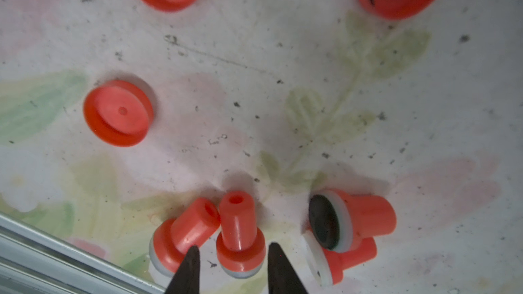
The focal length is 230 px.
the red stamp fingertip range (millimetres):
14
